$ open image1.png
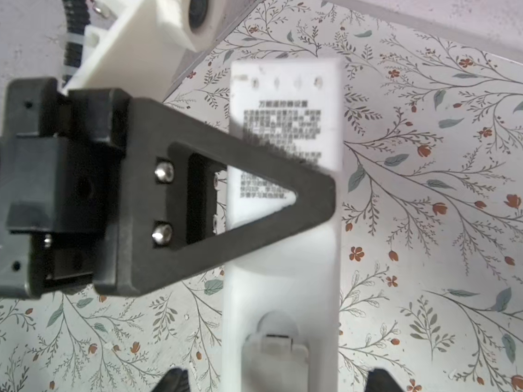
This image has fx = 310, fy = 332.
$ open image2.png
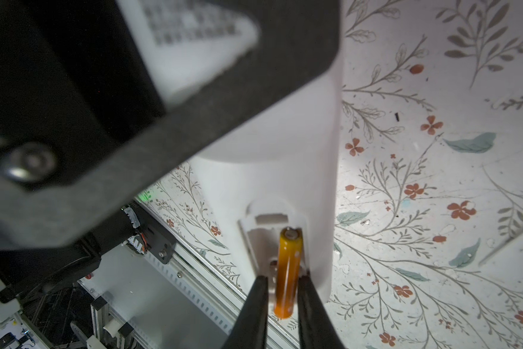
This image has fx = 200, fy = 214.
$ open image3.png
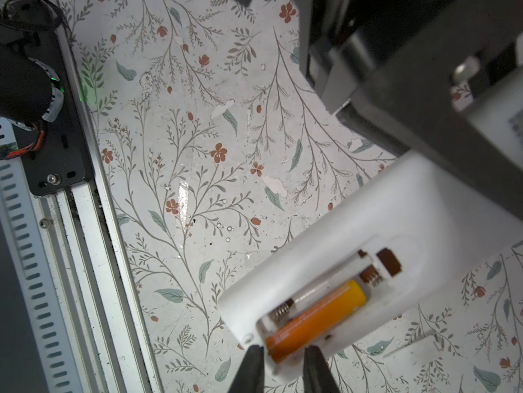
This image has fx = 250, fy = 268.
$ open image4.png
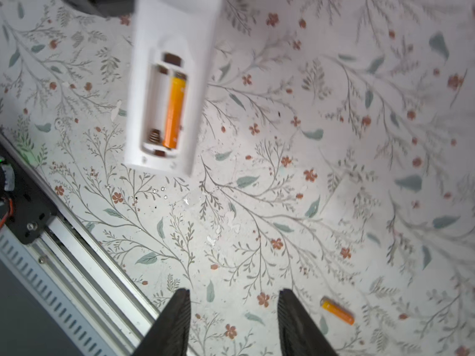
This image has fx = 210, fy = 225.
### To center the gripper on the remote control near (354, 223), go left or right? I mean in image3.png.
right

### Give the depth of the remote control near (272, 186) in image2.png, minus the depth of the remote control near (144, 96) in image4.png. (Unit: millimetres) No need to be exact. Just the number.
-69

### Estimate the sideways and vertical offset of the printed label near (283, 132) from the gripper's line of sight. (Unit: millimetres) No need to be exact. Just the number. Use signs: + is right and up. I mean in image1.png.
(+4, +57)

